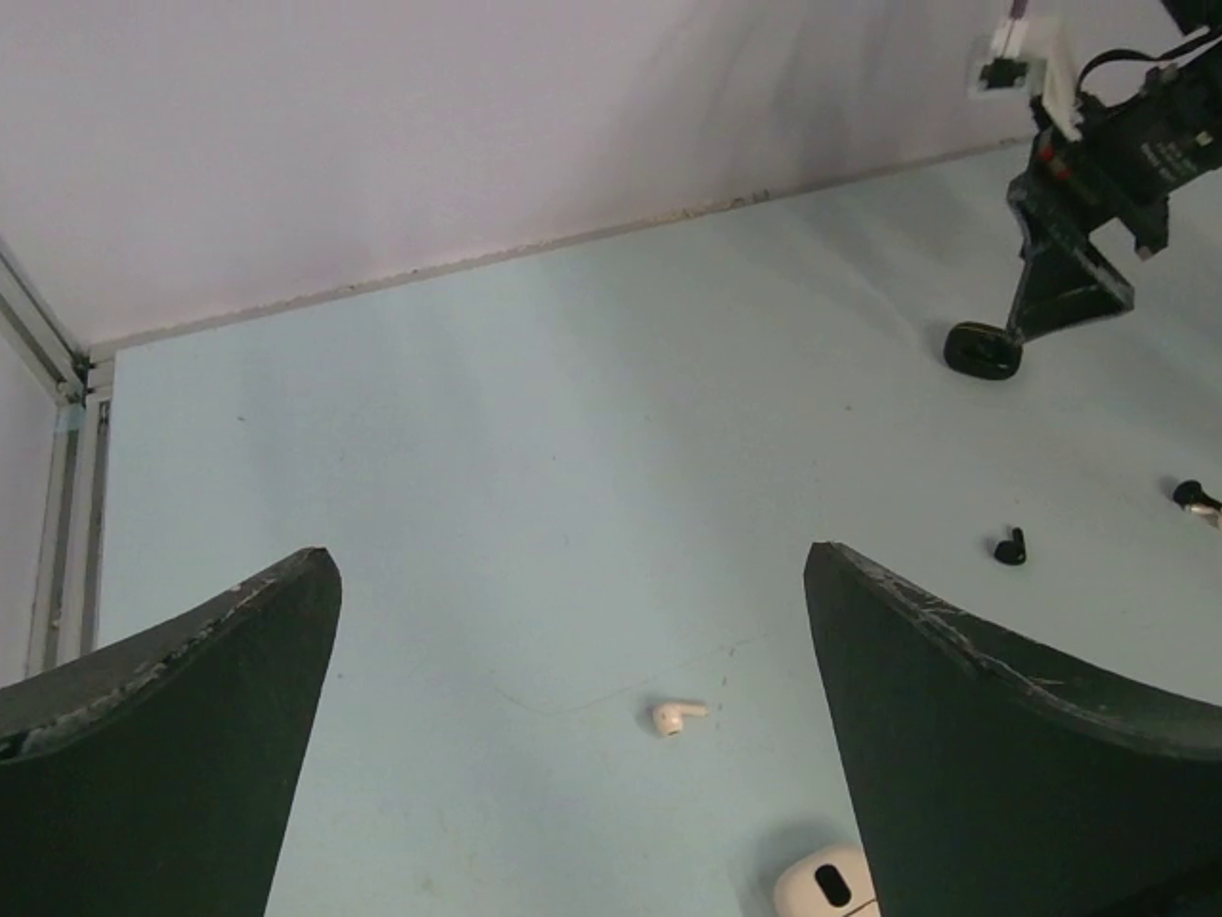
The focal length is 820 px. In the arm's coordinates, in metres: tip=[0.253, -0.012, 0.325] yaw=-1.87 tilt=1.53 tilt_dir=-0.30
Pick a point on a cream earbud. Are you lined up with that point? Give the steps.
Cream earbud: at (669, 715)
Going straight down, the gripper lands at: (612, 901)
Error right in the picture ≈ 0.034 m
Error up in the picture ≈ 0.089 m
Picture right, in the arm's axes = (cos(yaw), sin(yaw)) = (cos(-1.87), sin(-1.87)) = (-0.295, -0.956)
Picture up, in the arm's axes = (-sin(yaw), cos(yaw)) = (0.956, -0.295)
Move = error right · picture right + error up · picture up = 0.034 · (-0.295, -0.956) + 0.089 · (0.956, -0.295) = (0.075, -0.059) m
New position = tip + move = (0.253, -0.012) + (0.075, -0.059) = (0.328, -0.071) m
Distance to move = √(0.075² + (-0.059)²) = 0.095 m
Lined up (within 0.02 m)? 0.095 ≥ 0.02, so no
